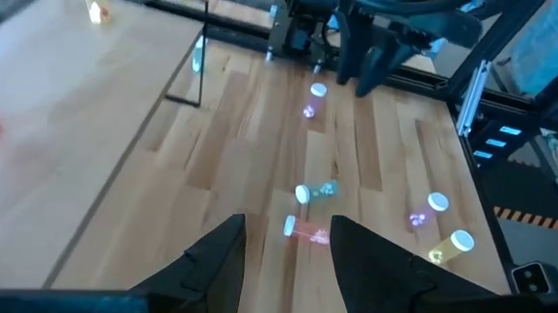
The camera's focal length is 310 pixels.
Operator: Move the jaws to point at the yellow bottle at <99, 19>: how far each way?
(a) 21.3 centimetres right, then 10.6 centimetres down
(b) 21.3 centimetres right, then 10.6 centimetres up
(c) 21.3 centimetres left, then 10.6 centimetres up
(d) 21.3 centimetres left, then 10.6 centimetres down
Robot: c
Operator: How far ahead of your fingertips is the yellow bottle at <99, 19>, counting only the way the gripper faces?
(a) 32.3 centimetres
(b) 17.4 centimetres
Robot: a
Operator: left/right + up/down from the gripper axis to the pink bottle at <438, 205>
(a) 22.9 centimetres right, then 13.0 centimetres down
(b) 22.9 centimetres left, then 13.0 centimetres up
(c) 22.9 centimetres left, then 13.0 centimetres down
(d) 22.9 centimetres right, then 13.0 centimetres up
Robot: a
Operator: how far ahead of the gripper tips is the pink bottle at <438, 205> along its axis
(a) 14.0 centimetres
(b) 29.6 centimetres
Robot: b
